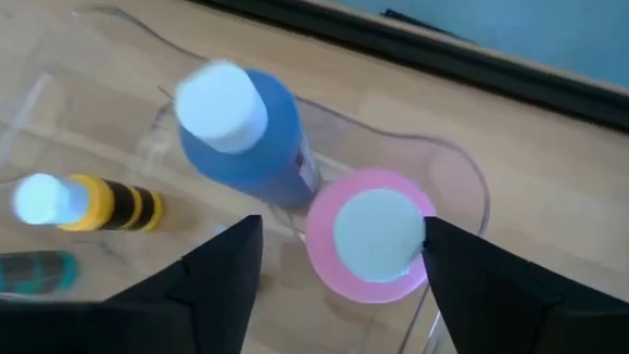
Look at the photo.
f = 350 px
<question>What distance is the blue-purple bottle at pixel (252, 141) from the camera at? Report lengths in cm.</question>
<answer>Approx. 13.0 cm</answer>
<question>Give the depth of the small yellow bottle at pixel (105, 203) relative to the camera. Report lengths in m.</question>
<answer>Approx. 0.213 m</answer>
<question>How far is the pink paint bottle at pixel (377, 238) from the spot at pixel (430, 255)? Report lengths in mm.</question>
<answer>Approx. 15 mm</answer>
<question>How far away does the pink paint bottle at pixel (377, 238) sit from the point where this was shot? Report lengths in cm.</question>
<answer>Approx. 10.1 cm</answer>
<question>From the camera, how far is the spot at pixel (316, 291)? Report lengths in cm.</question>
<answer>Approx. 26.4 cm</answer>
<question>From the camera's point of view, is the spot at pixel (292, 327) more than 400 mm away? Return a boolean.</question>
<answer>False</answer>
